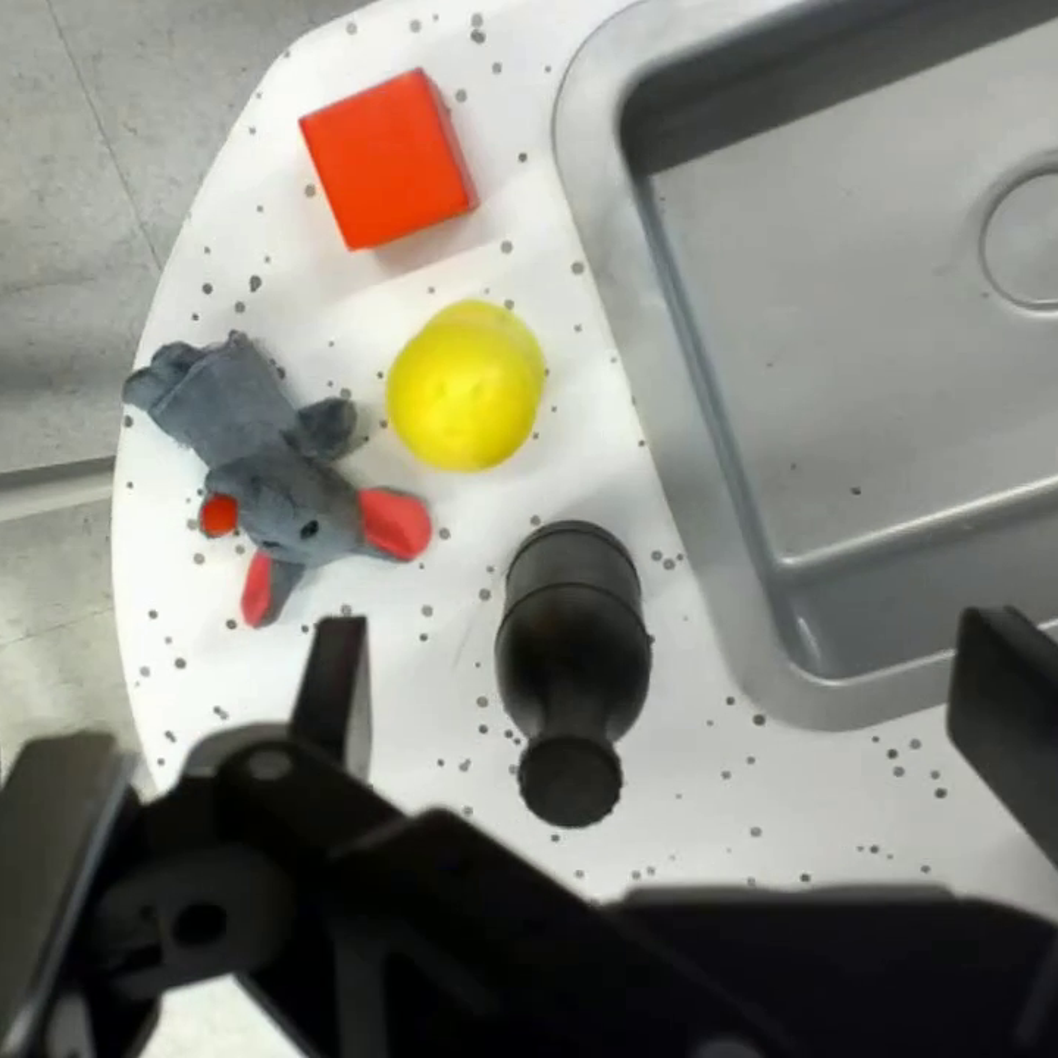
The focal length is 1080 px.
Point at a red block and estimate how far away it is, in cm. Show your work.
Position in the image: (385, 159)
Edge pixels: (363, 91), (417, 231)
Apparent size = sqrt((417 - 363)^2 + (231 - 91)^2) = 150 px
True size ≈ 3.1 cm
Depth = focal length * true size / apparent size = 1080 * 3.1 / 150 = 22.3 cm
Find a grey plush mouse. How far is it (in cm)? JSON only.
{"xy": [278, 485], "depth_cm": 24.5}
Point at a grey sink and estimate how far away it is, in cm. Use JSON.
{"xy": [757, 663], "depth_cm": 27.8}
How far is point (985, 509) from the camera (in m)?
0.329
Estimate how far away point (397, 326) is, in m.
0.269
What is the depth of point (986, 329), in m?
0.319
